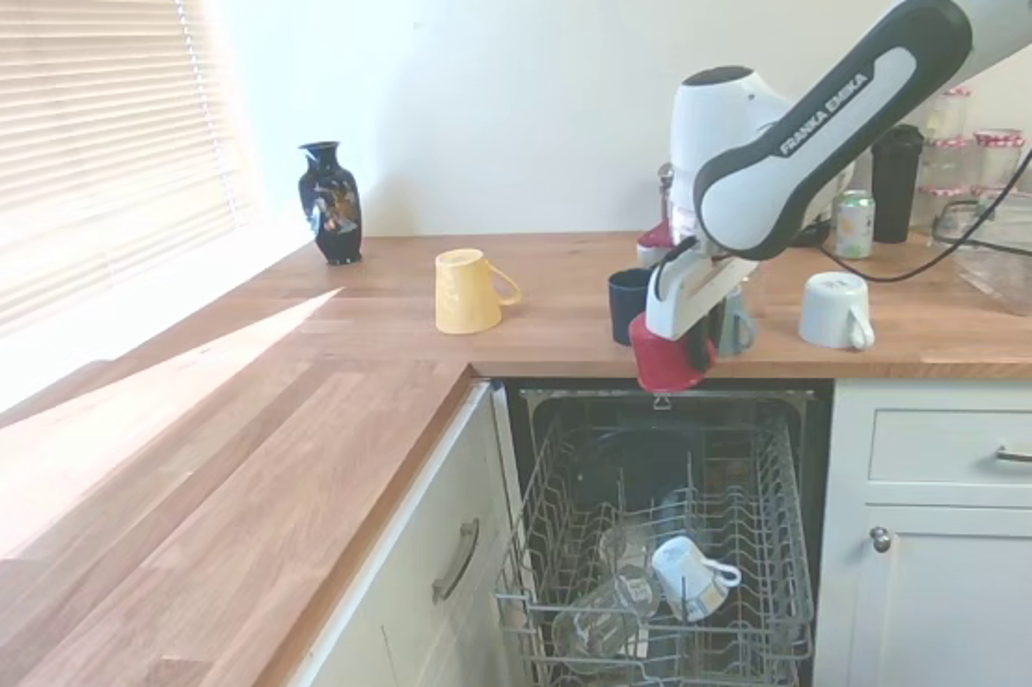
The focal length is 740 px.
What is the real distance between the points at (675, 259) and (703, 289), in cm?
6.4
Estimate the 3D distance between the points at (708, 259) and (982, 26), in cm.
34.2
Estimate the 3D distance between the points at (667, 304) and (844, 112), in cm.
27.5
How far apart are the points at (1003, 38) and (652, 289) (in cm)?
37.5
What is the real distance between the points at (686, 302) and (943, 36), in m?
0.35
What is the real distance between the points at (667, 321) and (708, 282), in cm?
7.1
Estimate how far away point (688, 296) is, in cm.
77.2
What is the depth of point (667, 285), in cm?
75.3
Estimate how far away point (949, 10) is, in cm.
50.0
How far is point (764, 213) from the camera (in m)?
0.61
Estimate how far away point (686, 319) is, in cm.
78.4
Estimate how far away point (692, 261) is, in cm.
76.6
